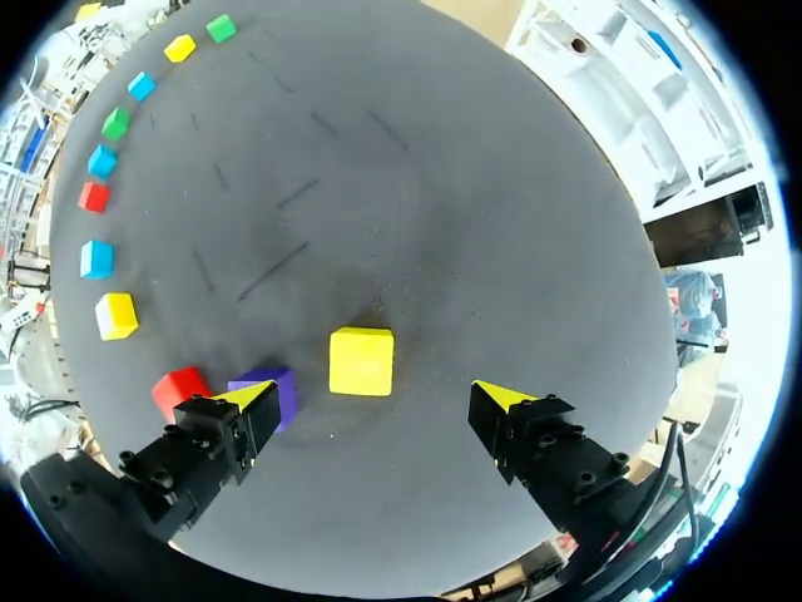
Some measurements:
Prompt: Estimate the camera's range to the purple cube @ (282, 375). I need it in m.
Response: It's roughly 0.136 meters from the lens.

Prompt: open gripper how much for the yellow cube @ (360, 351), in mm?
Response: Approximately 30 millimeters.

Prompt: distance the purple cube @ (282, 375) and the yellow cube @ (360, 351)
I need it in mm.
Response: The distance is about 51 millimeters.

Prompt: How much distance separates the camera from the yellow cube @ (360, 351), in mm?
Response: Roughly 124 millimeters from the viewpoint.

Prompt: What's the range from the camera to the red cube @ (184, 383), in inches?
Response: About 5.2 inches.

